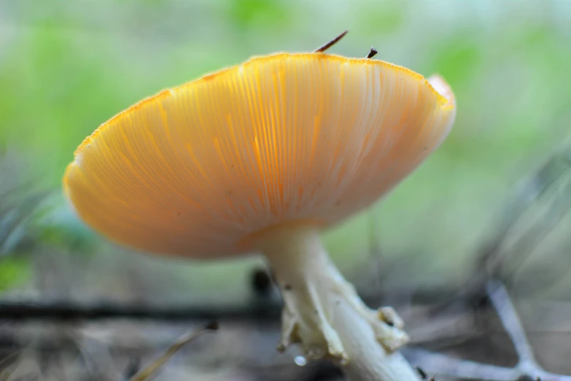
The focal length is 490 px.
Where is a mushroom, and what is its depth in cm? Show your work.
Location: (270, 180)
Edge pixels: (78, 148), (384, 195)
Apparent span = √((384 - 78)² + (195 - 148)²) = 310 px
Actual span ≈ 7.0 cm
Distance from the camera = focal length × actual span / apparent span = 490 × 7.0 / 310 = 11.1 cm
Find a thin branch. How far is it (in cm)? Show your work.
Location: (510, 320)
Edge pixels: (491, 280), (530, 363)
Apparent span = √((530 - 491)² + (363 - 280)²) = 92 px
Actual span ≈ 3.1 cm
Distance from the camera = focal length × actual span / apparent span = 490 × 3.1 / 92 = 16.5 cm
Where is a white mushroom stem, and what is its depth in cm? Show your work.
Location: (330, 309)
Edge pixels: (263, 233), (394, 380)
Apparent span = √((394 - 263)² + (380 - 233)²) = 197 px
Actual span ≈ 5.2 cm
Distance from the camera = focal length × actual span / apparent span = 490 × 5.2 / 197 = 12.9 cm
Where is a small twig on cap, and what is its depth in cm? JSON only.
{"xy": [330, 43], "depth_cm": 11.7}
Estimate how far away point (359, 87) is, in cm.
9.8
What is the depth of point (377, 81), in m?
0.099
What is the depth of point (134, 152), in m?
0.100
